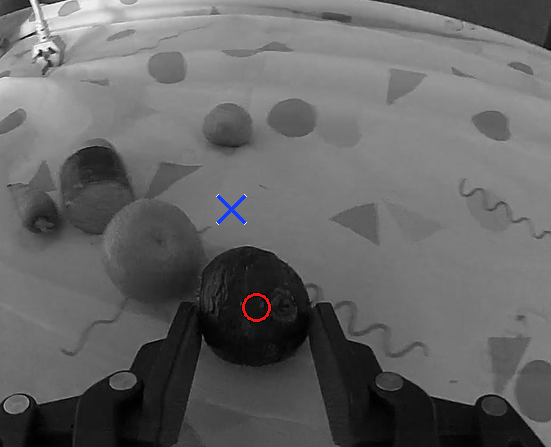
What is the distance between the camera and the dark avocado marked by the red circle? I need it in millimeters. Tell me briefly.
Approximately 112 millimeters.
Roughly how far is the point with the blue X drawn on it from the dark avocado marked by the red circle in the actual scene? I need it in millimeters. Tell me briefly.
Roughly 73 millimeters.
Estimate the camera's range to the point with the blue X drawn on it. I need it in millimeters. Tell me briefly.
About 175 millimeters from the camera.
